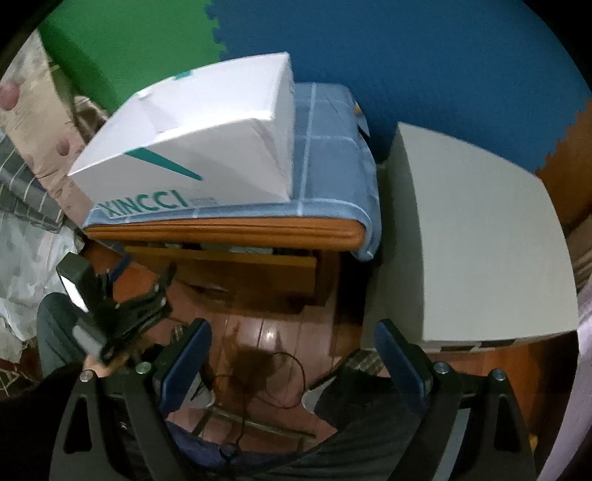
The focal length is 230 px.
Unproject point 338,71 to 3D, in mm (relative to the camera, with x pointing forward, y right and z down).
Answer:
(387, 106, -422)

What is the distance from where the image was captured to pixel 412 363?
0.232 feet

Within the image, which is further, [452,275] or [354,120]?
[354,120]

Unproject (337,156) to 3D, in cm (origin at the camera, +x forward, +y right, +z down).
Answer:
(28.0, 6.1, -13.3)

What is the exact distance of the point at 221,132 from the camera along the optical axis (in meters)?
0.161

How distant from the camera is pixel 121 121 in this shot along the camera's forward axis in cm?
25.7

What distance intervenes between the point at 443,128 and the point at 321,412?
0.757 m

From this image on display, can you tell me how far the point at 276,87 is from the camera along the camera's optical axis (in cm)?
17.6

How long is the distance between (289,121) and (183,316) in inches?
27.49

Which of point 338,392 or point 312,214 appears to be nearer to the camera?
point 312,214

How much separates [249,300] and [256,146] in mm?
590

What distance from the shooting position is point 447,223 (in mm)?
260

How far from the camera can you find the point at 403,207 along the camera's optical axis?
1.105 feet

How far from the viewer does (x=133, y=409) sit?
44 mm

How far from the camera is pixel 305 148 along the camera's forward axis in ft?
0.960

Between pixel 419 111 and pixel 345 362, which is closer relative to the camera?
pixel 419 111

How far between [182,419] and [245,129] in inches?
32.75

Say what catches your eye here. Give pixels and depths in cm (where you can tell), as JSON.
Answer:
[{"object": "drawer", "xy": [222, 259]}, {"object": "blue checked cloth", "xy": [329, 155], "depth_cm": 28.2}, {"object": "plain grey box", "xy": [477, 237], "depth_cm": 24.5}, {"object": "white box", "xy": [192, 148], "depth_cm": 17.3}]
